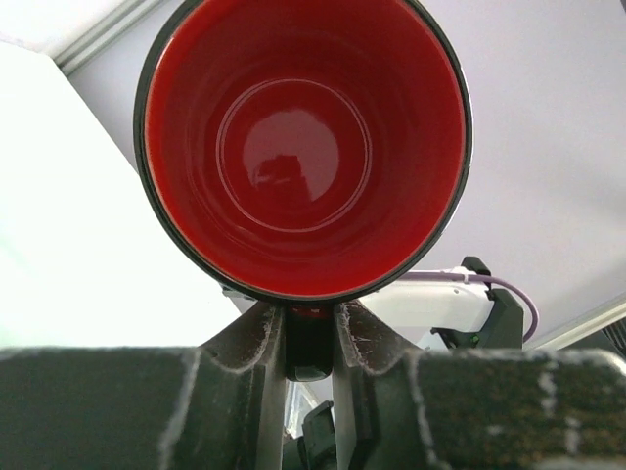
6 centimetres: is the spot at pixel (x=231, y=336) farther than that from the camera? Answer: yep
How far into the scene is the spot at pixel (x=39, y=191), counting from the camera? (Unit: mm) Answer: about 481 millimetres
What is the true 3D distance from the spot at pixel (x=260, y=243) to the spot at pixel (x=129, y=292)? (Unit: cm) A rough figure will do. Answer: about 46 centimetres
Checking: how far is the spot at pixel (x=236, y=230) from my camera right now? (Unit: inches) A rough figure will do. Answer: about 5 inches
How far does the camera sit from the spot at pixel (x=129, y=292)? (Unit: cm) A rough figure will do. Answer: about 53 centimetres
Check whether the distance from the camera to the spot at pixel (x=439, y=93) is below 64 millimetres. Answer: nope
